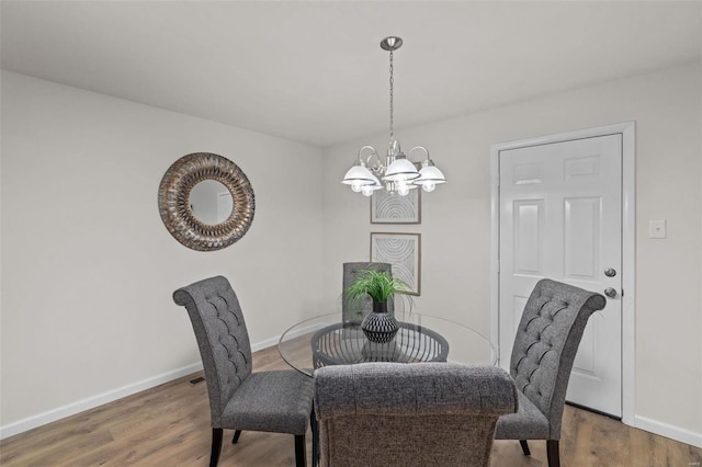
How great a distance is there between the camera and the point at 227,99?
2.71m

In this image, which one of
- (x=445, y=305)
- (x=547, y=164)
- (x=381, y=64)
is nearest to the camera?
(x=381, y=64)

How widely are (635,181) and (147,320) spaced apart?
3.81 metres

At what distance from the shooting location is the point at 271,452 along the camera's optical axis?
2.05m

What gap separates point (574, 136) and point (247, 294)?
325 centimetres

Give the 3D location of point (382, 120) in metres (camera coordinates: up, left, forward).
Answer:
(1.08, -0.30, 3.24)

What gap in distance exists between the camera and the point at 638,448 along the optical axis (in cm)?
207

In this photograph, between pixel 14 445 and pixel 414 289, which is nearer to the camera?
pixel 14 445

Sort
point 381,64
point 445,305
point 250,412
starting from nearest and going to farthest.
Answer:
point 250,412, point 381,64, point 445,305

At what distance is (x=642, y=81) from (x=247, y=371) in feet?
10.3

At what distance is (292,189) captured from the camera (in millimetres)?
4062

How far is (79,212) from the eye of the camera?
250cm

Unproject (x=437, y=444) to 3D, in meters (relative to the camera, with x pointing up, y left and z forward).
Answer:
(-0.57, -0.23, 0.92)

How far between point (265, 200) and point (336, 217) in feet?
2.99

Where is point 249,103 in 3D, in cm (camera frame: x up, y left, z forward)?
(107, 83, 281)

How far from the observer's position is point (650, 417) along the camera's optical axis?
2.25 meters

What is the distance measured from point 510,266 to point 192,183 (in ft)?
9.43

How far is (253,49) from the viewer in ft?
6.40

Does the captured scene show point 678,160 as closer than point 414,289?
Yes

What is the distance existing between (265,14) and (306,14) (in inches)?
7.6

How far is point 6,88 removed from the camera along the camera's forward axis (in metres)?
2.20

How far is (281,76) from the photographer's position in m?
2.30

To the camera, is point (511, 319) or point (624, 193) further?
point (511, 319)
